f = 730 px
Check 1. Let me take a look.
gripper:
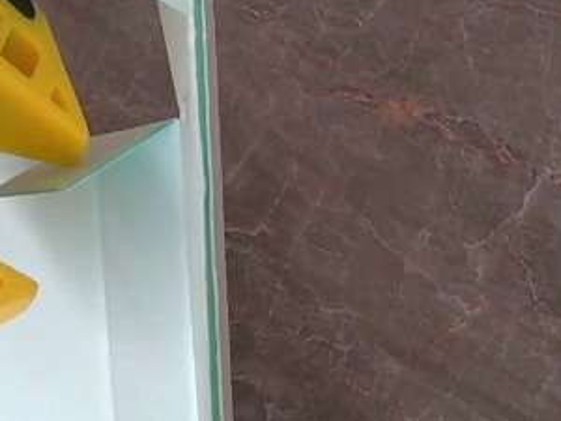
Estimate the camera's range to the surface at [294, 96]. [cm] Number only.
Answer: 30.5
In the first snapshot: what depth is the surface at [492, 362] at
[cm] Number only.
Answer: 28.3
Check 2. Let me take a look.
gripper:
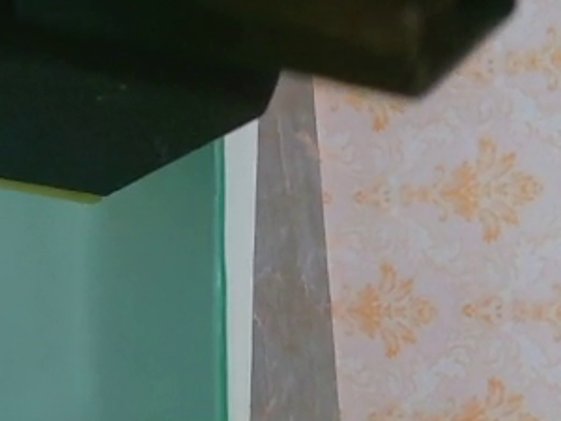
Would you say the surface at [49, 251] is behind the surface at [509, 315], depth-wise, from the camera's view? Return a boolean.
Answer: False
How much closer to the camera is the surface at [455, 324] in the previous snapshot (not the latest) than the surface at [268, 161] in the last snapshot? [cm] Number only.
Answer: 9.2
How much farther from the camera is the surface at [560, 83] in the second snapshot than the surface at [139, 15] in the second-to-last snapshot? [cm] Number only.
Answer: 9.8
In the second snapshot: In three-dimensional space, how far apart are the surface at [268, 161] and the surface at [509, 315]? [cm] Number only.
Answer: 17.7
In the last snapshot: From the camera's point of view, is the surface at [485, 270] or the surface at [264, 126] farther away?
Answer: surface at [485, 270]
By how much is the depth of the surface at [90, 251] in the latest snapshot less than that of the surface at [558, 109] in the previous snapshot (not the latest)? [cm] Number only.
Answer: 16.6
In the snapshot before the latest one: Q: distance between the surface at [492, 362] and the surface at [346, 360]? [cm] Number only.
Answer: 5.5
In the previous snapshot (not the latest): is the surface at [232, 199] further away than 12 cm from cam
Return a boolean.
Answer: True
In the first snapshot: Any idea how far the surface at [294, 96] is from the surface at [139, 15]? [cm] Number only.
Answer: 7.6
